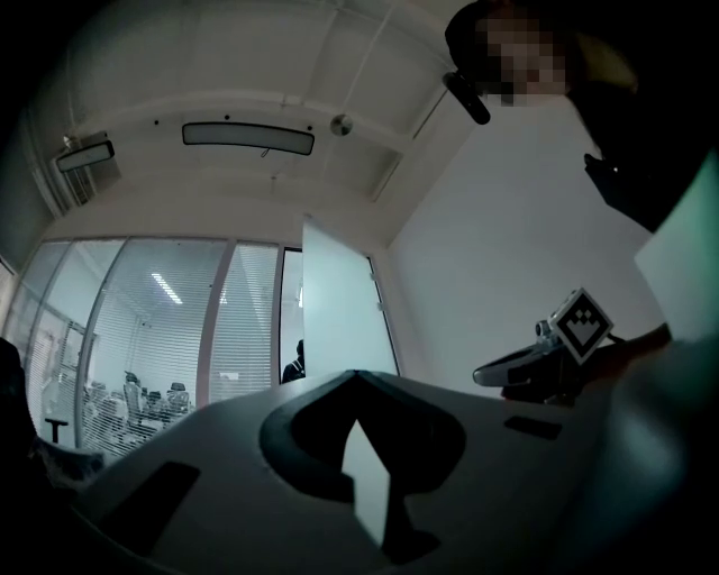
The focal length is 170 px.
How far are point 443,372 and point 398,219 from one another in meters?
1.855

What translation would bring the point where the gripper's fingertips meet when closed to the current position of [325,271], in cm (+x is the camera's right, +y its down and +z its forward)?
(-22.8, -15.6, 96.0)

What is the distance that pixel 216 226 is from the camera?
126.2 centimetres

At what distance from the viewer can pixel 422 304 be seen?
56.53 inches

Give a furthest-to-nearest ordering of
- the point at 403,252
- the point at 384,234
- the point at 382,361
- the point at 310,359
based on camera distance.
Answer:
1. the point at 384,234
2. the point at 403,252
3. the point at 382,361
4. the point at 310,359

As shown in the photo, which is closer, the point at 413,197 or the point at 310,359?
the point at 310,359

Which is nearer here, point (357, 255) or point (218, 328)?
point (218, 328)

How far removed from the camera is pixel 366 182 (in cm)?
244.8

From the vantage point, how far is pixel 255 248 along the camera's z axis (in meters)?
1.331

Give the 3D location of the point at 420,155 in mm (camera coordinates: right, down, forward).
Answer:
(795, -1716, 1807)

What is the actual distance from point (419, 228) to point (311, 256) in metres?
1.091

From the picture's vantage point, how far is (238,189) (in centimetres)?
162.0

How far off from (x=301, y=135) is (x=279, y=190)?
38.03 inches

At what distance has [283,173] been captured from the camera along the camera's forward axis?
2.033 metres

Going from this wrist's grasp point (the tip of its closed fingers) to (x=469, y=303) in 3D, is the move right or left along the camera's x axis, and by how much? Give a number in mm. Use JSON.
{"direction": "right", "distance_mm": 736}

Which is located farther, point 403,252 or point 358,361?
point 403,252

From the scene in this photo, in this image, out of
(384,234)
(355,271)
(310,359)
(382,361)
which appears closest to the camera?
(310,359)

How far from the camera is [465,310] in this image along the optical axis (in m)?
1.052

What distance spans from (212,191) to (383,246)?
2.167 metres

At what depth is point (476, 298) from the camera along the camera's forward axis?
98.1 cm

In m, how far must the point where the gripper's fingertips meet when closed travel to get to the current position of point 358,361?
0.981

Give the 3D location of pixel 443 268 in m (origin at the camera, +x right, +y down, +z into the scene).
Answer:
(0.666, -0.146, 1.264)

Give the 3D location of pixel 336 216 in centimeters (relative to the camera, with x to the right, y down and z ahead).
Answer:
(-28.3, -87.5, 197.9)

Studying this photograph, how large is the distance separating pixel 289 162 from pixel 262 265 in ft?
5.481

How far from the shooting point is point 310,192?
6.804 feet

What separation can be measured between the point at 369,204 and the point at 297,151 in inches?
57.45

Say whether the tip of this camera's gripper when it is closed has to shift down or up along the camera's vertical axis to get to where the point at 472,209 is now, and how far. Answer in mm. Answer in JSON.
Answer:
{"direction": "up", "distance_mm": 614}
